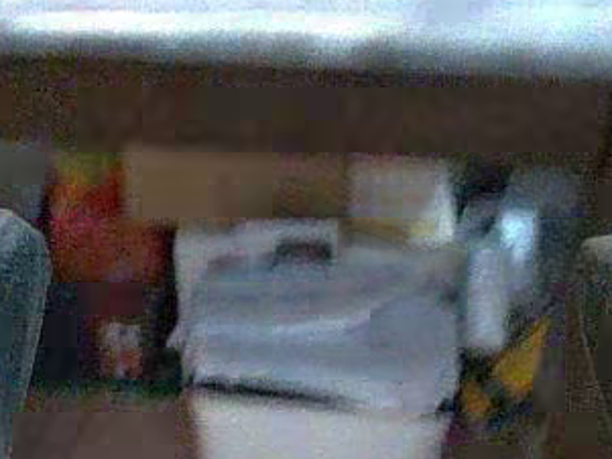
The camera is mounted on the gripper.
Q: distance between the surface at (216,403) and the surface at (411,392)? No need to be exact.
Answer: 9 inches
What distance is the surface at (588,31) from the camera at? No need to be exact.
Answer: 21 inches
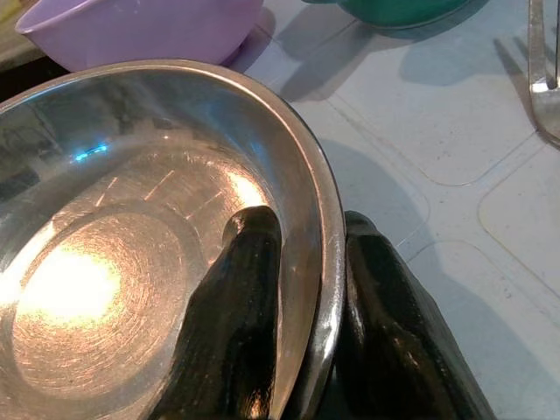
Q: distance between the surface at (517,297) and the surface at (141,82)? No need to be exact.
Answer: 6 inches
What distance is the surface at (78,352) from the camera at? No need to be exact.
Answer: 5 inches
